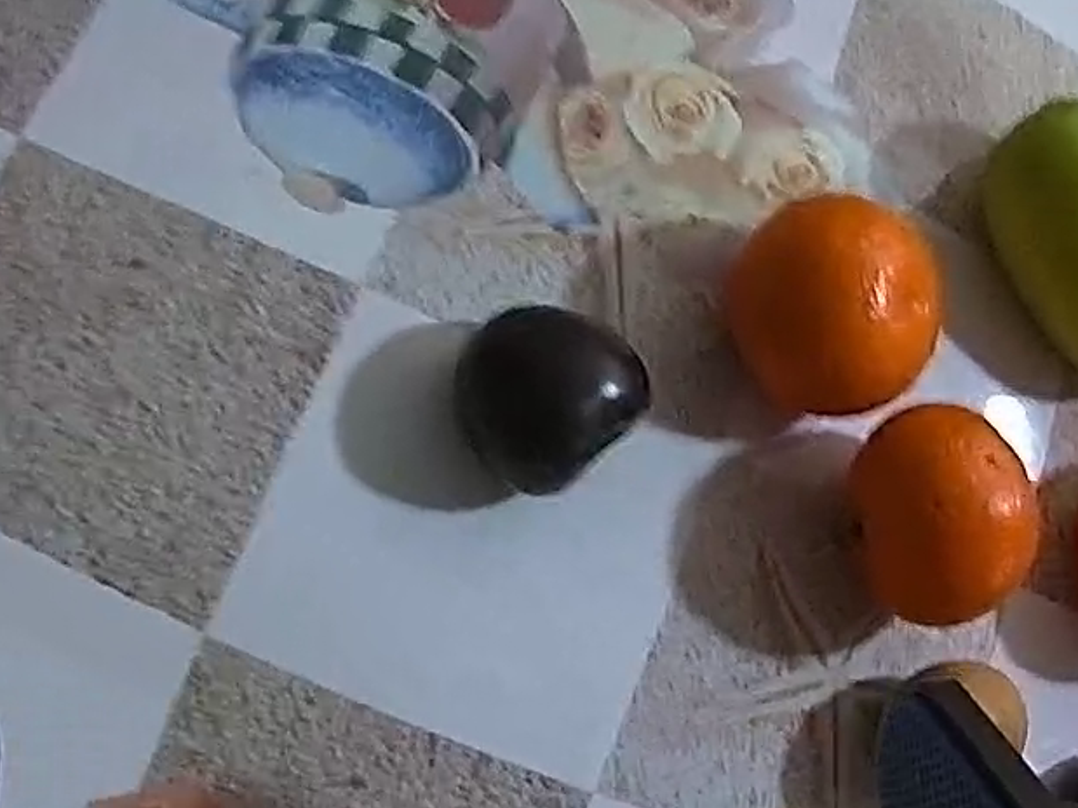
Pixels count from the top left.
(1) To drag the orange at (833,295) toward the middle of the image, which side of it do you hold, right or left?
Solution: left
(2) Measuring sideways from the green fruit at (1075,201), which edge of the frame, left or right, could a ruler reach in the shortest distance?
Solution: right
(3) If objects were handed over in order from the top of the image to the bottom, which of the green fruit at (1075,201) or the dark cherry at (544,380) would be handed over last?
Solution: the dark cherry
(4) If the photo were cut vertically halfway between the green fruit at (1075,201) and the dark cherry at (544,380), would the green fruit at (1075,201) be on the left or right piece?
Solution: right
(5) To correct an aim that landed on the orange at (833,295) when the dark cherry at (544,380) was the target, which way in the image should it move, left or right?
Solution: left
